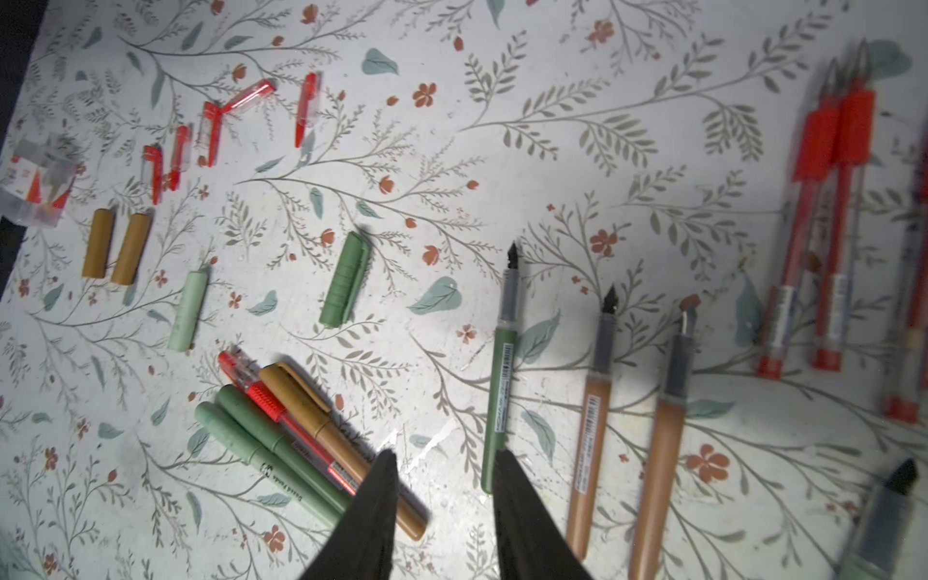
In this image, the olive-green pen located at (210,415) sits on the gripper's left.
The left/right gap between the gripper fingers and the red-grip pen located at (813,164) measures 16 cm right.
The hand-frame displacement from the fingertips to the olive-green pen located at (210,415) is 16 cm left, 9 cm down and 10 cm forward.
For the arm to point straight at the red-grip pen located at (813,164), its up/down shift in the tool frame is 7 cm up.
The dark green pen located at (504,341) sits 9 cm from the gripper's fingertips.
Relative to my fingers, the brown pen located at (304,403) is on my left.
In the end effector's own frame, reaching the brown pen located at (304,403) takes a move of 9 cm left, 6 cm down and 9 cm forward.
